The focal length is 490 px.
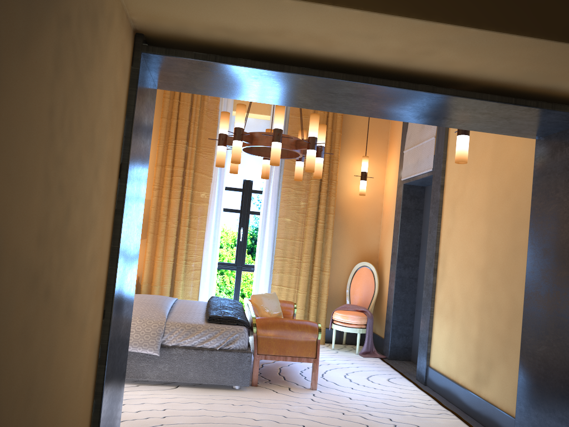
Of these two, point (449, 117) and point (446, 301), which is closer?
point (449, 117)

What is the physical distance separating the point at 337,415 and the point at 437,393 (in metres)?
1.40

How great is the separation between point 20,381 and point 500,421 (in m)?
3.42

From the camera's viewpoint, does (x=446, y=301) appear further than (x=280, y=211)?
No

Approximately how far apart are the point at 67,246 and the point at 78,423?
2.78ft

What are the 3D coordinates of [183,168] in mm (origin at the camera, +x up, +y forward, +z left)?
(712, 6364, 1303)

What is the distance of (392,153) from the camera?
22.1 feet

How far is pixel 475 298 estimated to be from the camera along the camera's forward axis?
13.8ft

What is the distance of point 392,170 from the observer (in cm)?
666

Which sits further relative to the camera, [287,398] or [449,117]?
[287,398]

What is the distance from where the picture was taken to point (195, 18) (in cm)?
214

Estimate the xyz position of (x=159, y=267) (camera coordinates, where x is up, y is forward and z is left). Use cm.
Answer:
(-55, 626, 159)

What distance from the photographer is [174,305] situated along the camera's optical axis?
500 cm

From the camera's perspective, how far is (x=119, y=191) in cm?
232

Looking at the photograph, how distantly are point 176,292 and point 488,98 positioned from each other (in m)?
4.69

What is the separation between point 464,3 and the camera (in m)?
1.98

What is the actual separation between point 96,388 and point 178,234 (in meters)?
4.19

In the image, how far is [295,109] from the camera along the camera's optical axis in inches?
261

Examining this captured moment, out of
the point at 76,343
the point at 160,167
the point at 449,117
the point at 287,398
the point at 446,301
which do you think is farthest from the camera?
the point at 160,167

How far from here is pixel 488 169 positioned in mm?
4217

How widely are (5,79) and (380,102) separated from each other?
6.78ft

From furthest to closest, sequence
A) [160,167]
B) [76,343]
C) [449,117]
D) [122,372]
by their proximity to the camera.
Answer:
[160,167] > [449,117] > [122,372] > [76,343]

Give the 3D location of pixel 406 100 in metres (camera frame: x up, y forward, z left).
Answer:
(0.67, 2.70, -0.67)
